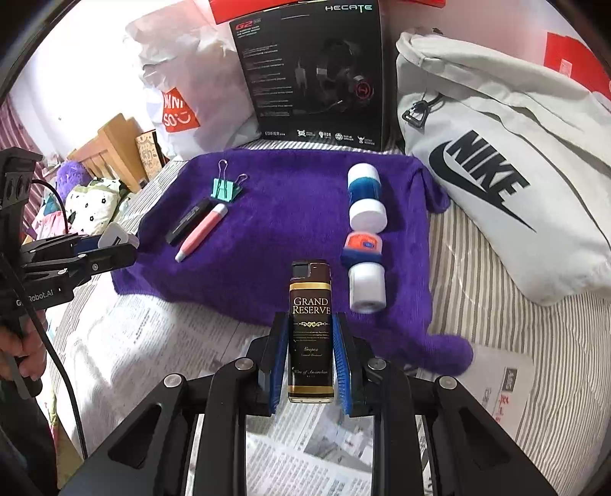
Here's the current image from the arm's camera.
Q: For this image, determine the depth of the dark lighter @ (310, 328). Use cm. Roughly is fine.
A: 12 cm.
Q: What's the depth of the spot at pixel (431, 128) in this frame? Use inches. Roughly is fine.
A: 8 in.
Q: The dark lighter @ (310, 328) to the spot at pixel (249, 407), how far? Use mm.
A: 56 mm.
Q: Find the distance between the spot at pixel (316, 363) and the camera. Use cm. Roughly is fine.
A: 11 cm.
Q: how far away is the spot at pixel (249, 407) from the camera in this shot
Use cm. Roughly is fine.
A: 7 cm.
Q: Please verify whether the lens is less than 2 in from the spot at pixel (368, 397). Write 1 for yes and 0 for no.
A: 0
